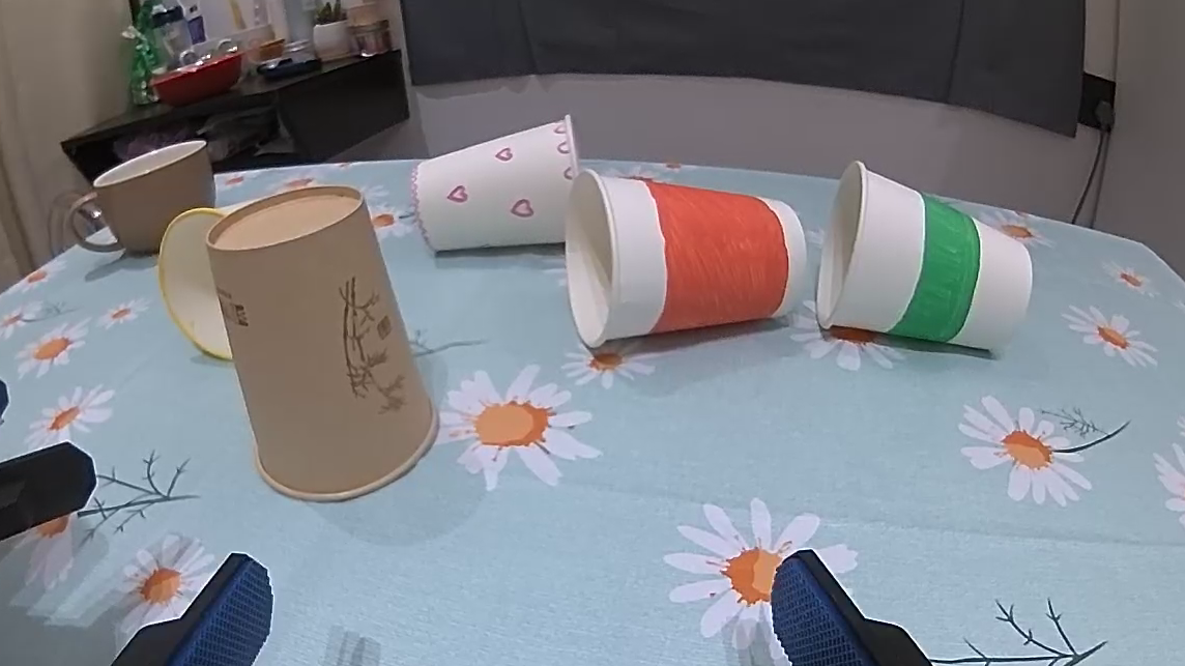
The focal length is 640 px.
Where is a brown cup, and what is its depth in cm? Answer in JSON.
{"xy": [335, 345], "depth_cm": 18.2}
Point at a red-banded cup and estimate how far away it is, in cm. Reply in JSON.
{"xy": [687, 267], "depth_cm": 22.8}
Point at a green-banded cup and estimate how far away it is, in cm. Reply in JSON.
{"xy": [925, 267], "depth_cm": 21.3}
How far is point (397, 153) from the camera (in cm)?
111.8
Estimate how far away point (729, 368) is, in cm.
24.4
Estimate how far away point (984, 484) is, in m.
0.174
